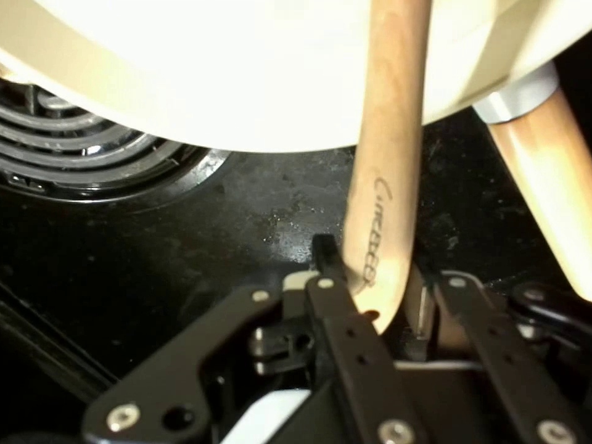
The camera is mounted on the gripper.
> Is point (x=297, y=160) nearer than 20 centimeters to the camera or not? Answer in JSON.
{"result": false}
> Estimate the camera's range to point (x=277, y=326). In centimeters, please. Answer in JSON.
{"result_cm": 11.7}
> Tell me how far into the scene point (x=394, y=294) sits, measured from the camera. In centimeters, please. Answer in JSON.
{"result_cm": 14.8}
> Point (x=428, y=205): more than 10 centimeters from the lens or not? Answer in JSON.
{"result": true}
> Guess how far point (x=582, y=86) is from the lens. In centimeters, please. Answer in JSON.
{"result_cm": 23.2}
